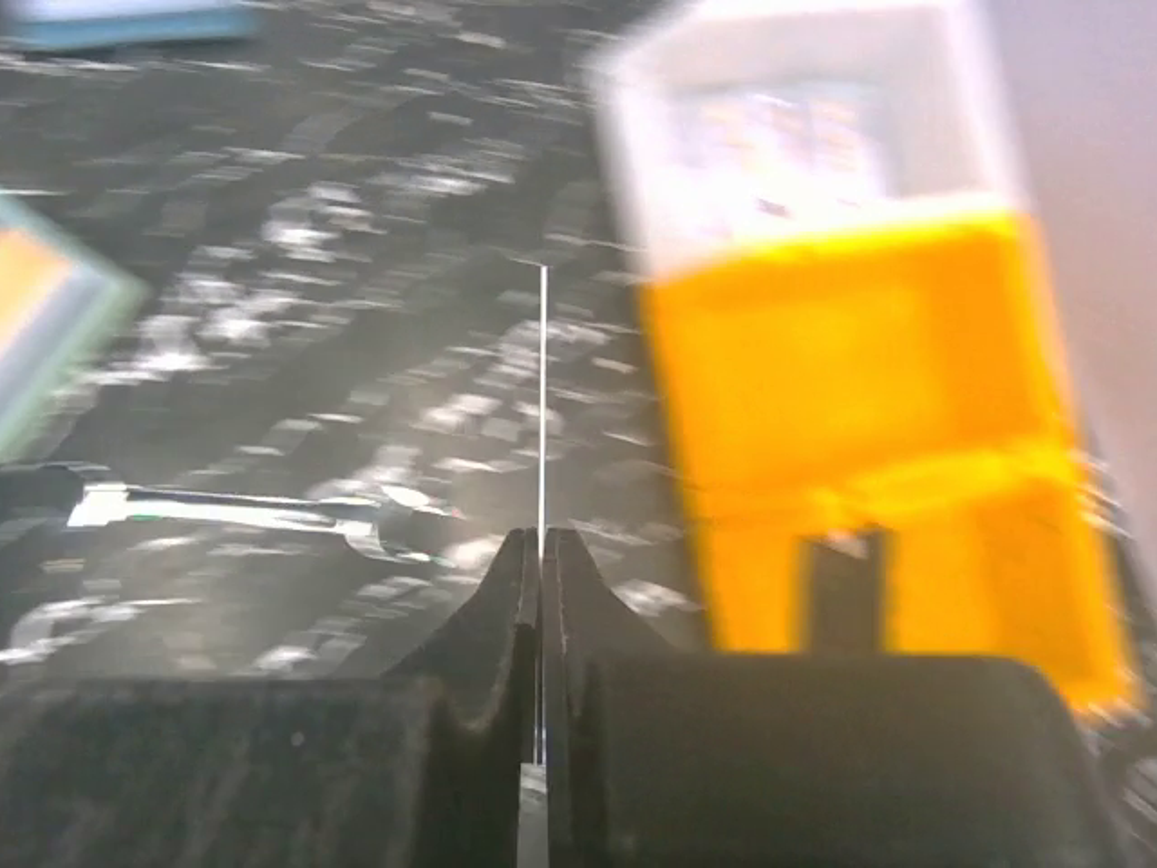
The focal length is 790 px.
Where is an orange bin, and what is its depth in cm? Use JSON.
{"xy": [859, 384], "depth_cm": 43.6}
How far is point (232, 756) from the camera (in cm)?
3.8
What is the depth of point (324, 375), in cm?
38.9
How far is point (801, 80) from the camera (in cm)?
43.6
